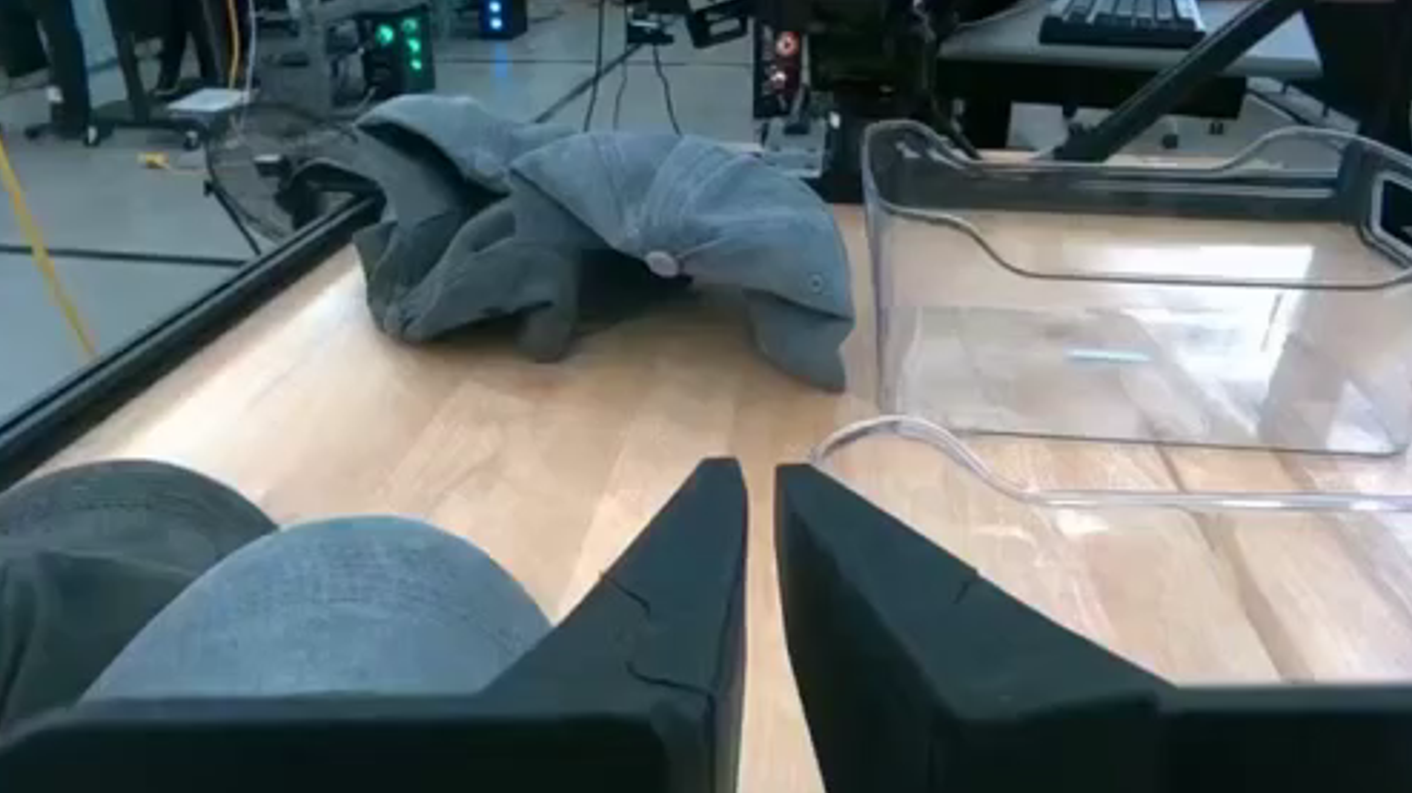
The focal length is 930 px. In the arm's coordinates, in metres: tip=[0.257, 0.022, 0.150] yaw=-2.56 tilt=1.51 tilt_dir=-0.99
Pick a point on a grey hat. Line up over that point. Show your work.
Grey hat: pixel (307, 619)
Going straight down, the gripper lands: below the image
Offset right in the image ≈ -0.100 m
Offset up in the image ≈ 0.090 m
Image right, in the arm's axes = (cos(yaw), sin(yaw)) = (cos(-2.56), sin(-2.56)) = (-0.836, -0.549)
Image up, in the arm's axes = (-sin(yaw), cos(yaw)) = (0.549, -0.836)
Move = offset right · image right + offset up · image up = -0.100 · (-0.836, -0.549) + 0.090 · (0.549, -0.836) = (0.133, -0.020) m
Goal = tip + move = (0.257, 0.022) + (0.133, -0.020) = (0.390, 0.002) m
Length of the move = √(0.133² + (-0.020)²) = 0.134 m
Lined up to begin with (within 0.02 m)? 0.134 ≥ 0.02, so no
